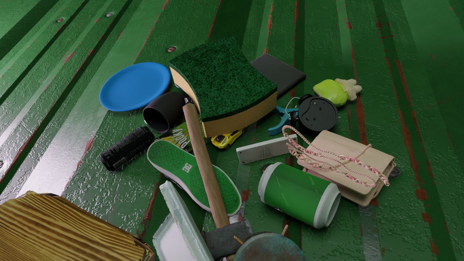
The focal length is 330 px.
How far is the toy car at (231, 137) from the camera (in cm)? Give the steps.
Edge pixels: (210, 140), (246, 130)
Actual span ≈ 9.1 cm
Span in the image = √((246 - 210)² + (140 - 130)²) = 37 px
Distance from the camera = focal length × actual span / span in the image = 330 × 9.1 / 37 = 81.2 cm
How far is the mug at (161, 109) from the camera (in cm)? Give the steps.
Edge pixels: (149, 126), (183, 95)
Actual span ≈ 12.3 cm
Span in the image = √((183 - 149)² + (126 - 95)²) = 46 px
Distance from the camera = focal length × actual span / span in the image = 330 × 12.3 / 46 = 88.2 cm
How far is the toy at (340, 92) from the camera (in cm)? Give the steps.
Edge pixels: (312, 89), (362, 89)
Actual span ≈ 12.3 cm
Span in the image = 362 - 312 = 50 px
Distance from the camera = focal length × actual span / span in the image = 330 × 12.3 / 50 = 81.2 cm
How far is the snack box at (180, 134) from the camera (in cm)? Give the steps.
Edge pixels: (156, 138), (210, 139)
Actual span ≈ 13.4 cm
Span in the image = √((210 - 156)² + (139 - 138)²) = 54 px
Distance from the camera = focal length × actual span / span in the image = 330 × 13.4 / 54 = 81.9 cm
